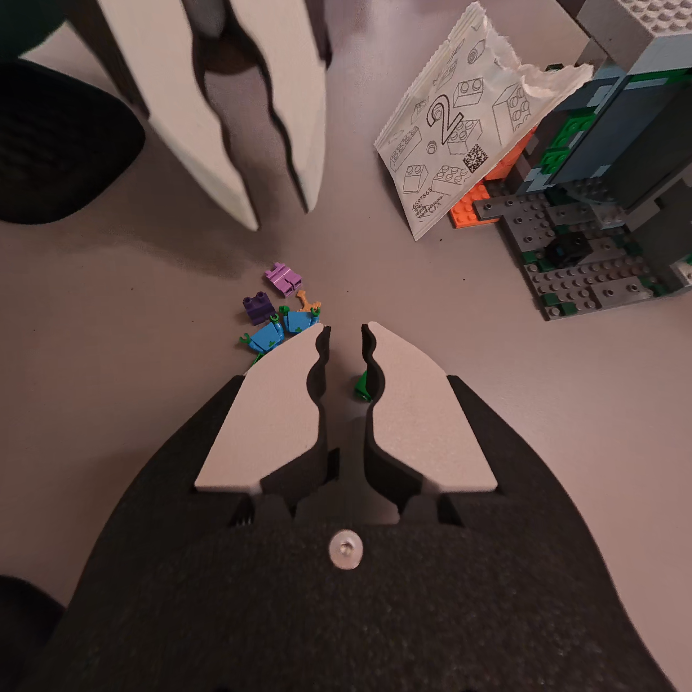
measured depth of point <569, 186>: 0.207 m
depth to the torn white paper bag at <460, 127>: 0.169 m
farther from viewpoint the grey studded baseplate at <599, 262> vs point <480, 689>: the grey studded baseplate at <599, 262>
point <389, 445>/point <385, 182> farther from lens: point <385, 182>
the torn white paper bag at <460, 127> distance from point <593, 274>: 0.126 m
